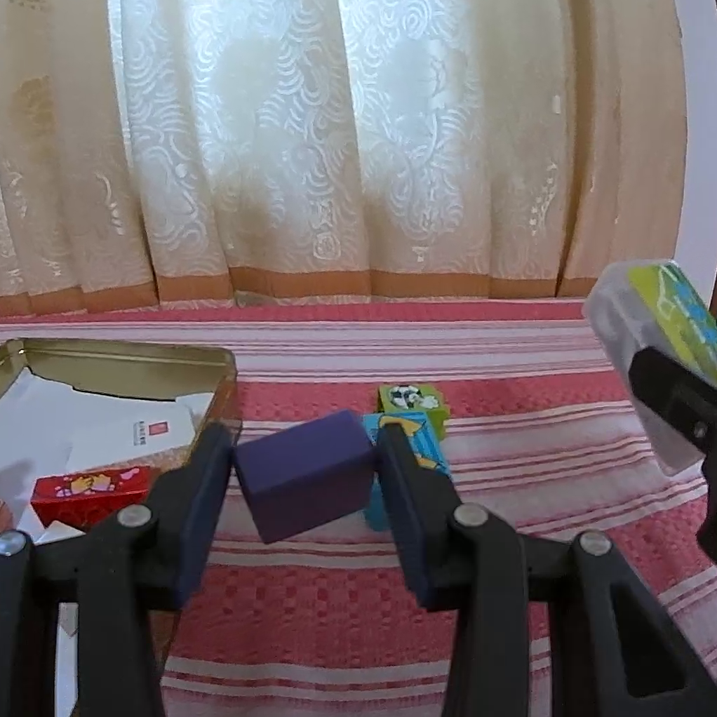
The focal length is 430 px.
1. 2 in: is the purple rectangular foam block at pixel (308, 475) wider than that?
no
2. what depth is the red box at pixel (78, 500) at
approximately 6.6 in
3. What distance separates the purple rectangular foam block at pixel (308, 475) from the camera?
approximately 4.3 in
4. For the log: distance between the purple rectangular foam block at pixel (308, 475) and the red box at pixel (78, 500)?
approximately 5.1 in
